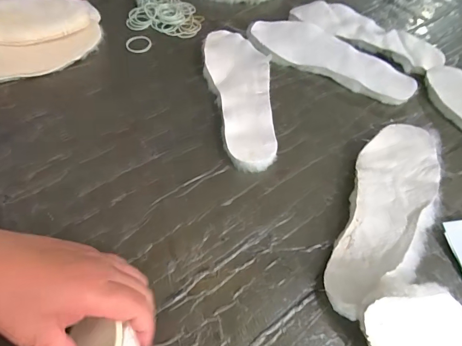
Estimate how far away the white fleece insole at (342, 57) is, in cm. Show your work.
Opposite edges: (248, 26), (416, 89)
Physical size ≈ 28.7 cm
Apparent size = √((416 - 248)² + (89 - 26)²) = 179 px
Focal length ≈ 350 px
Distance from the camera = focal length × physical size / apparent size = 350 × 28.7 / 179 = 56.1 cm
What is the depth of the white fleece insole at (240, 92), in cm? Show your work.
Opposite edges: (234, 32), (245, 171)
Physical size ≈ 20.2 cm
Apparent size = √((245 - 234)² + (171 - 32)²) = 139 px
Distance from the camera = focal length × physical size / apparent size = 350 × 20.2 / 139 = 50.9 cm
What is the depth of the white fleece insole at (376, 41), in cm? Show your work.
Opposite edges: (301, 5), (436, 66)
Physical size ≈ 25.6 cm
Apparent size = √((436 - 301)² + (66 - 5)²) = 148 px
Distance from the camera = focal length × physical size / apparent size = 350 × 25.6 / 148 = 60.5 cm
